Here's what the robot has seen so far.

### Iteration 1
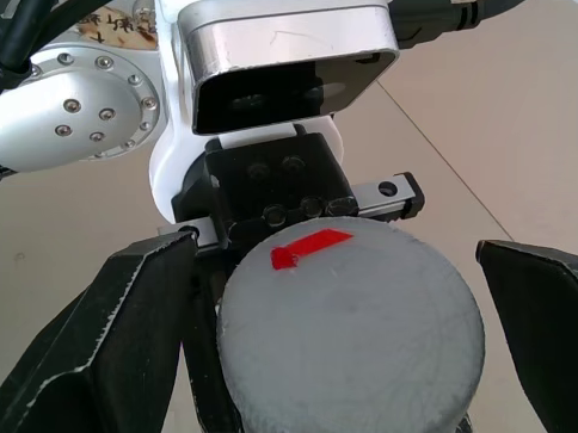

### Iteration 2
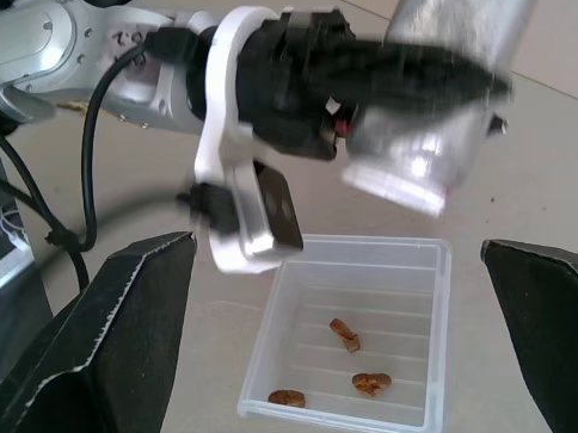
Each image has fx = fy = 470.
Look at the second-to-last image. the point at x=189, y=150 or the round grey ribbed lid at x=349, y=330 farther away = point at x=189, y=150
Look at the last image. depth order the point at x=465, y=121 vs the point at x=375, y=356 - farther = point at x=375, y=356
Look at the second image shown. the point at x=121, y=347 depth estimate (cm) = 6.6
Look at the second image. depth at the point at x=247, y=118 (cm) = 20.6
